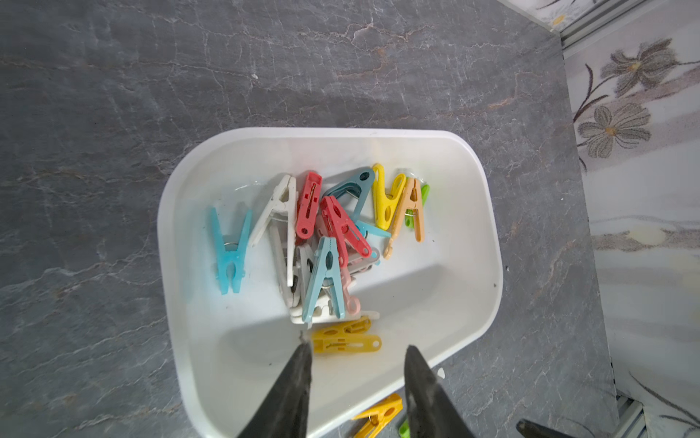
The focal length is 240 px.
the boxed yellow clothespin located at (345, 340) lateral offset from jaws (millimetres):
left 8
remaining TCP advance to the boxed yellow clothespin located at (345, 340) (millimetres):
67
